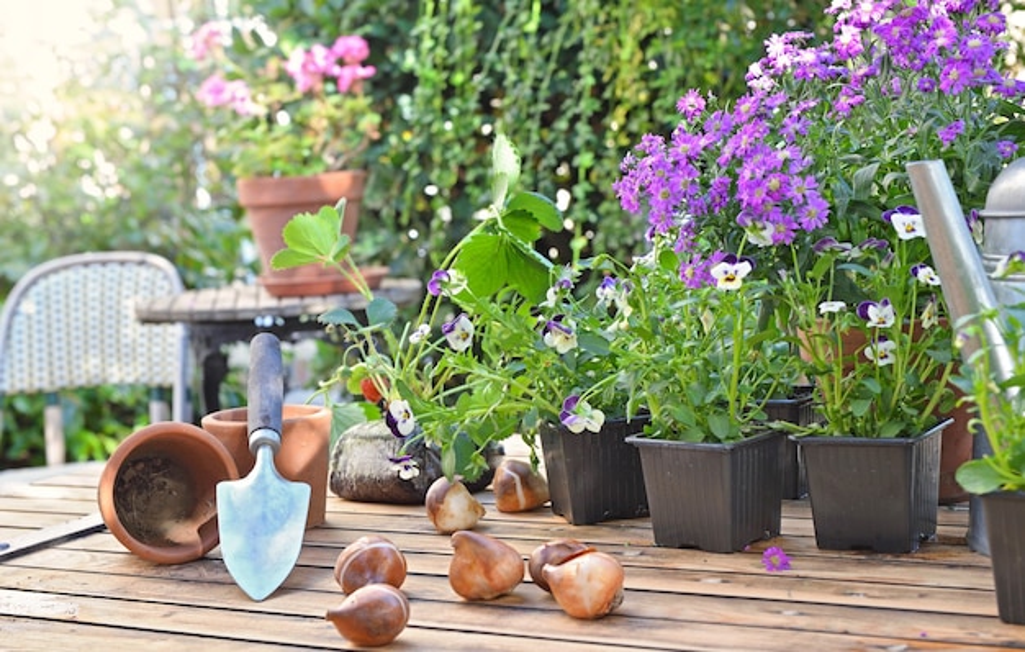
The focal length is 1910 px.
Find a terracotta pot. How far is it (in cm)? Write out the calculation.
Pixel: (284, 208)
Opposite edges: (284, 177), (326, 294)
Size in the image = sqrt((326 - 284)^2 + (294 - 177)^2) = 124 px
Actual size ≈ 16.6 cm
Depth = focal length * actual size / size in the image = 1910 * 16.6 / 124 = 255.7 cm
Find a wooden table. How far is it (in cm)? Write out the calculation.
Pixel: (254, 318)
Opposite edges: (139, 318), (421, 289)
Size in the image = sqrt((421 - 139)^2 + (318 - 289)^2) = 283 px
Actual size ≈ 36.7 cm
Depth = focal length * actual size / size in the image = 1910 * 36.7 / 283 = 247.7 cm
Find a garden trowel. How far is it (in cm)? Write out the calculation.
Pixel: (264, 490)
Opposite edges: (257, 598), (267, 333)
Size in the image = sqrt((267 - 257)^2 + (598 - 333)^2) = 265 px
Actual size ≈ 17.9 cm
Depth = focal length * actual size / size in the image = 1910 * 17.9 / 265 = 129.0 cm
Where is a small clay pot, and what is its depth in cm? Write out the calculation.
Pixel: (166, 492)
Opposite edges: (146, 559), (185, 423)
Size in the image = sqrt((185 - 146)^2 + (559 - 423)^2) = 141 px
Actual size ≈ 10.1 cm
Depth = focal length * actual size / size in the image = 1910 * 10.1 / 141 = 136.8 cm
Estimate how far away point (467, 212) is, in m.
3.105
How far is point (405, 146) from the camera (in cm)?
312.3
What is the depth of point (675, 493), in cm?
130.9
